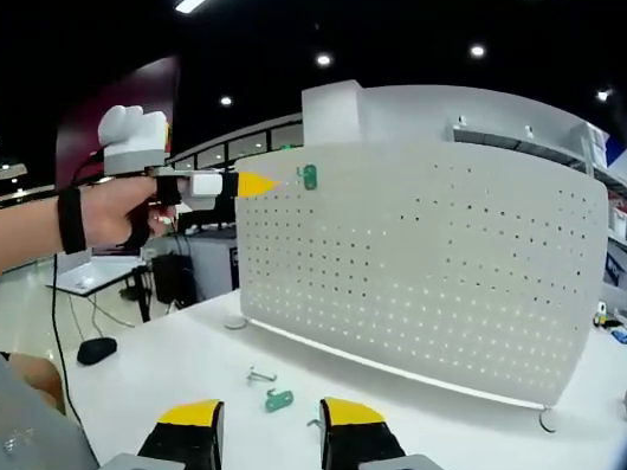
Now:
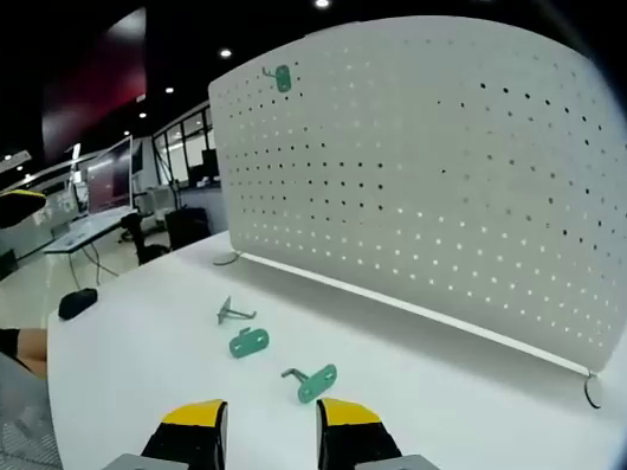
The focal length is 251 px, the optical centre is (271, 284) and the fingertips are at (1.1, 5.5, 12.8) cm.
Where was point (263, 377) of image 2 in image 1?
[289, 428]
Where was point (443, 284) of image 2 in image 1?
[421, 354]
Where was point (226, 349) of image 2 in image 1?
[256, 406]
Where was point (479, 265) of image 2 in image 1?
[449, 340]
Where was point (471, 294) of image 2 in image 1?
[442, 360]
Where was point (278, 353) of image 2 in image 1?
[301, 408]
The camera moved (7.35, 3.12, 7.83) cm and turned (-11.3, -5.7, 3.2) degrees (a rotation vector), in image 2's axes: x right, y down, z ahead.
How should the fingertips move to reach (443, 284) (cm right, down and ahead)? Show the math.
Same point in image 1: (421, 354)
Lens distortion: too large to triangulate
Estimated depth ≈ 24.7 cm
Right of the camera ≈ 20.3 cm
Down from the camera ≈ 0.0 cm
From the fingertips = (right, down, depth) − fingertips = (20.3, 0.0, 24.7) − (1.1, 5.5, 12.8) = (19.2, -5.5, 11.9) cm
Would closing now pinch that exact spot? no
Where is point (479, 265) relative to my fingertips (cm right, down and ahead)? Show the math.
Same point in image 1: (449, 340)
Lens distortion: too large to triangulate
Estimated depth ≈ 20.3 cm
Right of the camera ≈ 22.7 cm
Down from the camera ≈ -2.0 cm
From the fingertips = (right, down, depth) − fingertips = (22.7, -2.0, 20.3) − (1.1, 5.5, 12.8) = (21.6, -7.5, 7.5) cm
Would closing now pinch that exact spot? no
